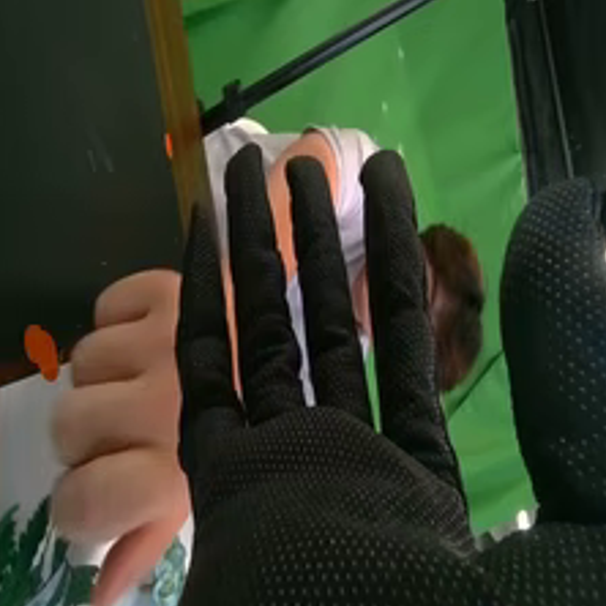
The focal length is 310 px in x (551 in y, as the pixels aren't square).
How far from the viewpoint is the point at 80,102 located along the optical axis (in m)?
0.252

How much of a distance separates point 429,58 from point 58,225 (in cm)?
132.4

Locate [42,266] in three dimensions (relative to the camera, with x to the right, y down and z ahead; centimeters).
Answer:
(-16.6, -1.3, 19.6)

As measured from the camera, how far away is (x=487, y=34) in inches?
47.52

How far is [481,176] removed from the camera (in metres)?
1.332

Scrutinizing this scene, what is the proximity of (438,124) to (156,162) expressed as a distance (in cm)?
124.2

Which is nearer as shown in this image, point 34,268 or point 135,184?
point 34,268

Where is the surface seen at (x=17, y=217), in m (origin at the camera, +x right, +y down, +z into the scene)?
(-0.172, -0.029, 0.186)

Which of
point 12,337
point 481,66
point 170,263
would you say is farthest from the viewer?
point 481,66

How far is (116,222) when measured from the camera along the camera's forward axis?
27.2 centimetres

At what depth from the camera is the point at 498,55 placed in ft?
4.035

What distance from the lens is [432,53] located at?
4.000 ft

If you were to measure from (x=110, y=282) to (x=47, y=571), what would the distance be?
0.409 feet

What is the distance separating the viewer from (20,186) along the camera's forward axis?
19.1 centimetres

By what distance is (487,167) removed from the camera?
132.4 cm

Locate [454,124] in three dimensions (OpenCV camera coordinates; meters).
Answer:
(0.642, -0.426, 1.291)

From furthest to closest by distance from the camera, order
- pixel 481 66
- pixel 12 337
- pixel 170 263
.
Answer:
pixel 481 66 > pixel 170 263 > pixel 12 337

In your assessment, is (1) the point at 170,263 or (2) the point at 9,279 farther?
(1) the point at 170,263

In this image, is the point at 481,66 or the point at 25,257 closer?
the point at 25,257

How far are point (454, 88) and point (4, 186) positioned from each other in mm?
1419

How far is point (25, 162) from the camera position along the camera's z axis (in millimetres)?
197

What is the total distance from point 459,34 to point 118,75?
4.224 feet

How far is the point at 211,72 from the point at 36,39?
0.967 meters
